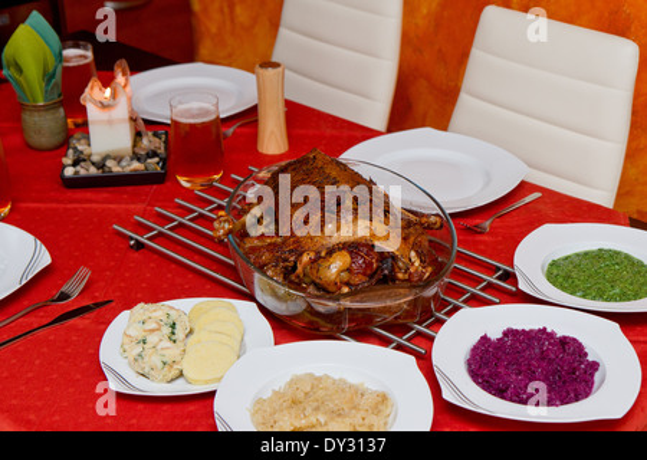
Planning a pinch grasp: is the glass of beer @ x=196, y=140 narrower than the 0.1 m finger gap?
Answer:
yes
Estimate the distance between the camera and the glass of beer @ x=196, y=140. Use m. Reply in plain English.
Answer:
It's about 1.59 m away.
In terms of depth, which comes first from the camera: the white plate @ x=332, y=364 or the green napkin @ x=55, y=51? Reply in plain English.
Answer:
I'd say the white plate.
How far does the glass of beer @ x=196, y=140 extend at its longest, in m? Reply in plain English.
Answer:
Estimated 0.13 m.
